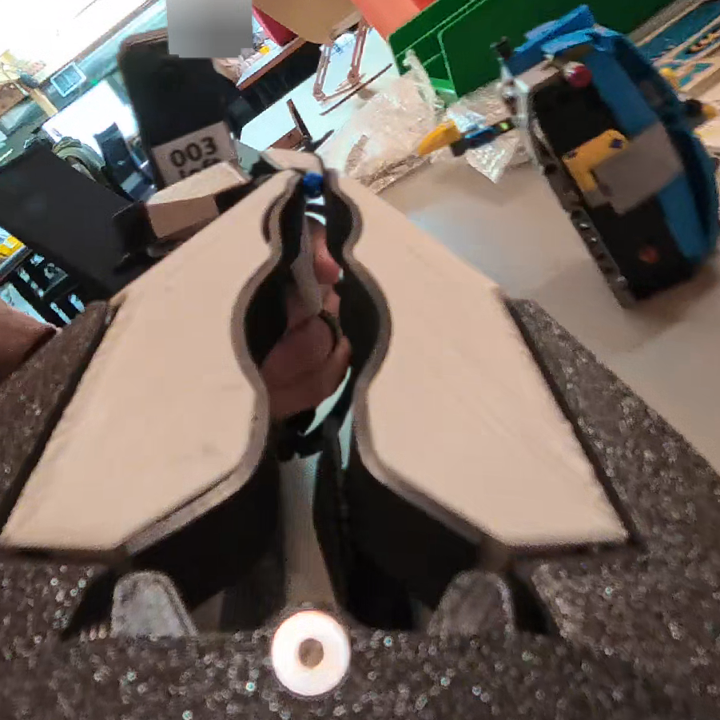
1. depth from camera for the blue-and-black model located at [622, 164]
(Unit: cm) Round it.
The blue-and-black model located at [622, 164] sits about 25 cm away.
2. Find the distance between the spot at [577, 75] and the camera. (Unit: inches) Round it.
Approximately 9 in.
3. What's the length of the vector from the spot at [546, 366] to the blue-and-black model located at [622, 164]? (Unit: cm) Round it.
About 20 cm.
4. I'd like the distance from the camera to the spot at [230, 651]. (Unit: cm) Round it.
6 cm or so.
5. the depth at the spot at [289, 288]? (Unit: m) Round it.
0.26 m.
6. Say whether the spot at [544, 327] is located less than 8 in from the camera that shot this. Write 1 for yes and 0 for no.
1
